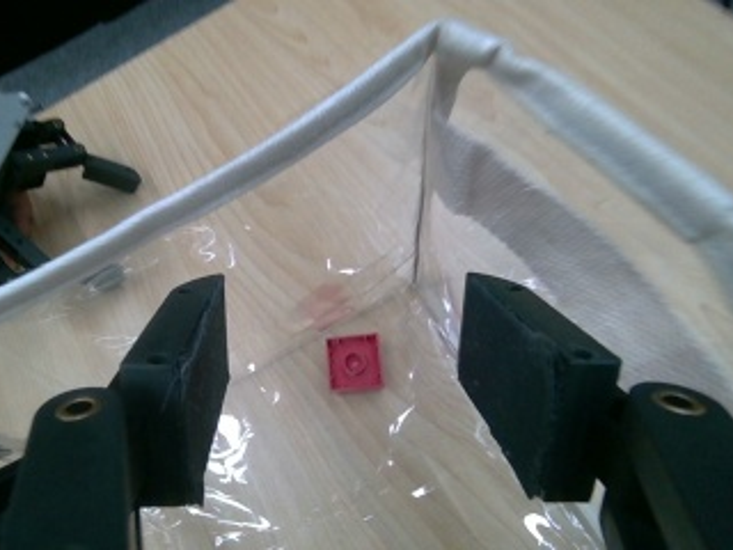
Operator: Estimate the red brick's real width, not how big it looks in the image.
Options: 1.6 cm | 6.3 cm | 3.2 cm | 12.5 cm
Robot: 3.2 cm
Operator: Depth of the red brick from the viewer?
Options: 18.1 cm | 29.3 cm
Robot: 29.3 cm
